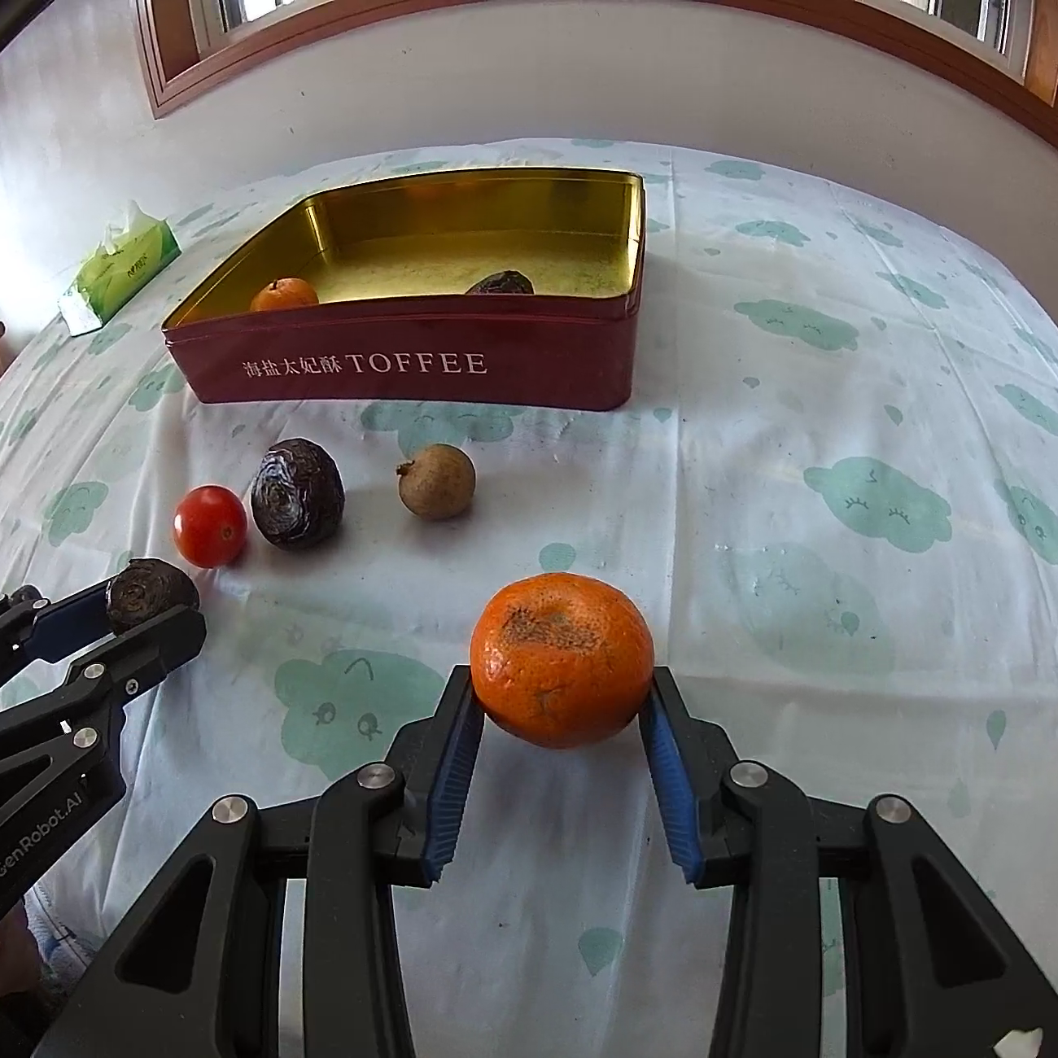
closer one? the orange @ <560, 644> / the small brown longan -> orange
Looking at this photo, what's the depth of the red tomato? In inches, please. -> 5.7
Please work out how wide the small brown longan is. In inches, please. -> 1.0
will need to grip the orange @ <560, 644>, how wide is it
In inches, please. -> 1.6
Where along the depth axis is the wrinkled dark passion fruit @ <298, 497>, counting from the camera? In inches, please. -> 5.9
